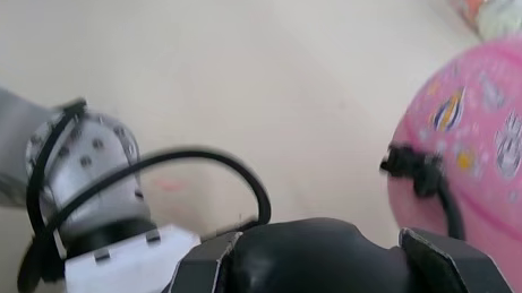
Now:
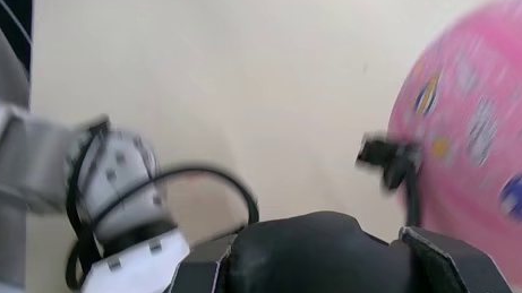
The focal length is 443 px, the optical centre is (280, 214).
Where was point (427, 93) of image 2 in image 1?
[449, 108]
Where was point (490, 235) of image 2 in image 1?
[513, 251]
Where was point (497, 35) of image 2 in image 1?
[518, 60]
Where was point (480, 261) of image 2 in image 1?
on the gripper
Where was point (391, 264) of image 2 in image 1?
on the gripper
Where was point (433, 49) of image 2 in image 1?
[447, 71]
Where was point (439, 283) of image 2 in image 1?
on the gripper
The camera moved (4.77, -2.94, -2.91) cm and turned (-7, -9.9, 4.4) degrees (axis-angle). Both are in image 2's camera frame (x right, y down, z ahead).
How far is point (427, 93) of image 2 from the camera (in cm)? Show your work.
In image 1: (449, 108)
Lens distortion: small
Without the rotation = (449, 108) rotated by (7, 9.9, -4.4) degrees = (541, 19)
Disparity in x = 541 - 427 = 114 px
Pixels from centre = 541 - 280 = 261 px
Depth = (focal length * move right - pixels from centre * move ahead) / disparity = (443 * 4.77 - 261 * (-2.91)) / 114 = (2113.11 - (-759.51)) / 114 = 2872.62 / 114 = 25.2 cm
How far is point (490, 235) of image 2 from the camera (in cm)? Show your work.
In image 1: (513, 251)
Lens distortion: small
Without the rotation = (513, 251) rotated by (7, 9.9, -4.4) degrees = (622, 175)
Disparity in x = 622 - 490 = 132 px
Pixels from centre = 622 - 280 = 342 px
Depth = (focal length * move right - pixels from centre * move ahead) / disparity = (443 * 4.77 - 342 * (-2.91)) / 132 = (2113.11 - (-995.22)) / 132 = 3108.33 / 132 = 23.5 cm
